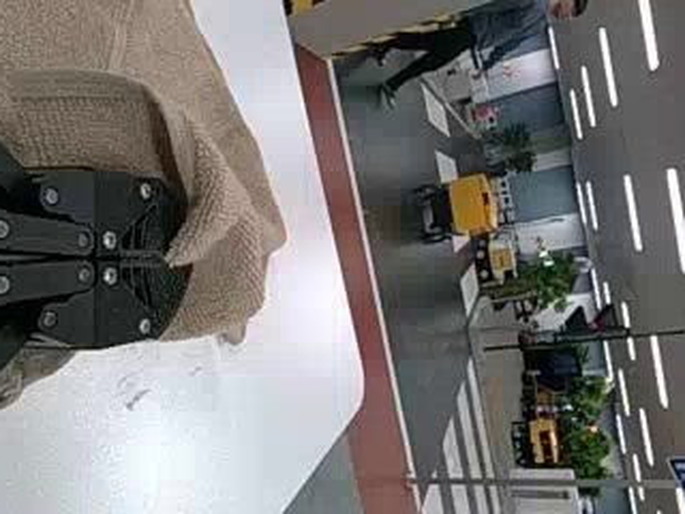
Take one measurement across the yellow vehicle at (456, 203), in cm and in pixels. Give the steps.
Real size ≈ 51.8 cm
Opposite edges: (453, 184), (462, 234)
Size in pixels = √((462 - 453)² + (234 - 184)²) = 51 px
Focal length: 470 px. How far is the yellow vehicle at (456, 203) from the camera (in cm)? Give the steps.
Depth = focal length × real size / size in pixels = 470 × 51.8 / 51 = 477.4 cm
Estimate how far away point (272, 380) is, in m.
0.380
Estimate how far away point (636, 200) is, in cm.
745.9
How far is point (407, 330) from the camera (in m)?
3.774
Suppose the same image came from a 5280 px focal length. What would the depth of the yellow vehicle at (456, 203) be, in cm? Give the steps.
Depth = focal length × real size / size in pixels = 5280 × 51.8 / 51 = 5362.8 cm
